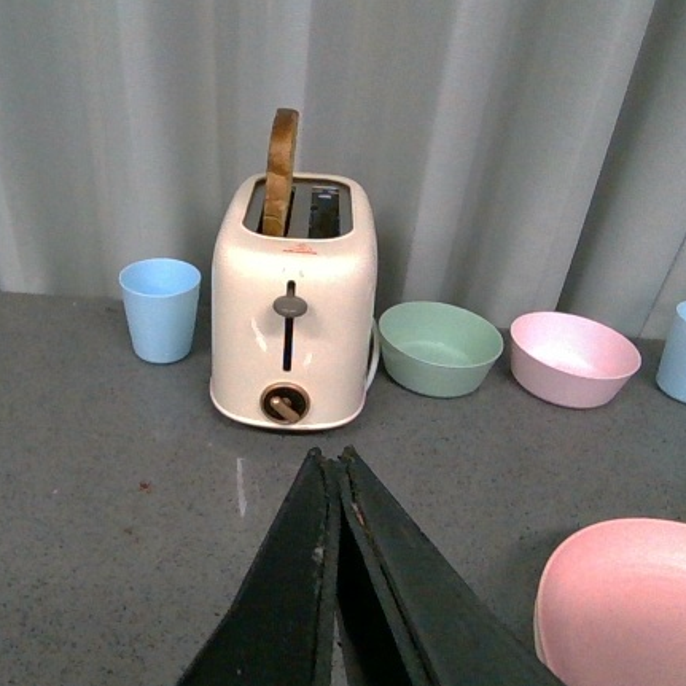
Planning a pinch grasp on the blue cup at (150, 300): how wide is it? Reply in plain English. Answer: About 6.7 centimetres.
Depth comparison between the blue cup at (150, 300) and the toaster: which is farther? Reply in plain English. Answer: That would be the blue cup.
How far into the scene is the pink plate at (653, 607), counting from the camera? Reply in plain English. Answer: It's 40.7 centimetres away.
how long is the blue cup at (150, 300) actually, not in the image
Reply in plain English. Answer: Around 10.9 centimetres long.
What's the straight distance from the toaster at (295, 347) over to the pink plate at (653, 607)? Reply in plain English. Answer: ~29.4 centimetres
